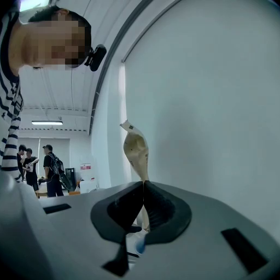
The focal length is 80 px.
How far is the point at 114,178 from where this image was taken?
0.560 metres

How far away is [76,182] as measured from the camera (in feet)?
8.819

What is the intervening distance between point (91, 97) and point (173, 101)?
2.098 metres

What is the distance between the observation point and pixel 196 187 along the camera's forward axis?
0.231m

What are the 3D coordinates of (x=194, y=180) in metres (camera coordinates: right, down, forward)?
(0.189, 0.144, 0.243)

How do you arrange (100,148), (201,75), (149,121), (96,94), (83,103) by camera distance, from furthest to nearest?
(83,103) → (96,94) → (100,148) → (149,121) → (201,75)

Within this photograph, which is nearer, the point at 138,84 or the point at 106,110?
the point at 138,84

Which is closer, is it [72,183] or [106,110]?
[106,110]

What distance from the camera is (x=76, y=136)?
3.457 metres

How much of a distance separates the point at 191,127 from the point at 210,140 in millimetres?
79

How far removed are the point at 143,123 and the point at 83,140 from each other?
162.31 inches

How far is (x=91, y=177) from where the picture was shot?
4.171 feet

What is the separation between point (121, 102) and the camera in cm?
76.3

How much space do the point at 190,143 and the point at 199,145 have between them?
0.108ft

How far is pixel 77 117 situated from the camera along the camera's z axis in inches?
101.62

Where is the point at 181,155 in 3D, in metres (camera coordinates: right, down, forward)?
(0.158, 0.061, 0.293)

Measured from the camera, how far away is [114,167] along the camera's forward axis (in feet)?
1.910
